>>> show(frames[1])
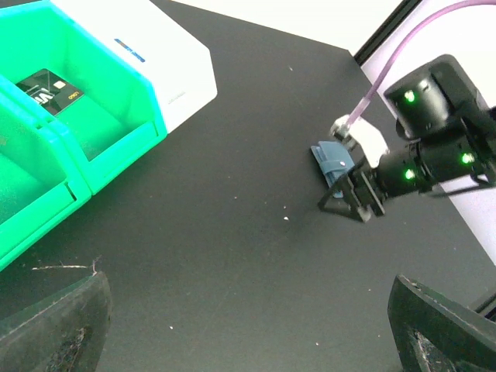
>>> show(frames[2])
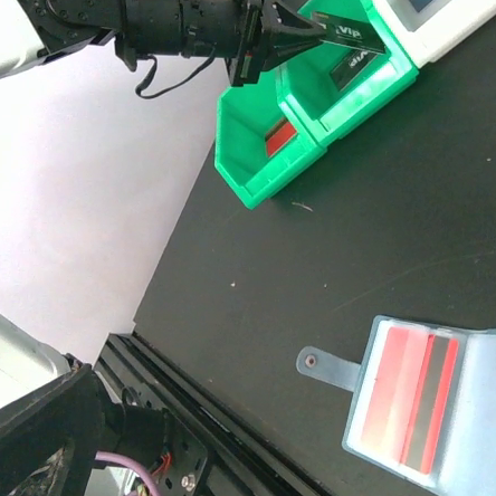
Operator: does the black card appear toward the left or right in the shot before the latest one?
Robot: Left
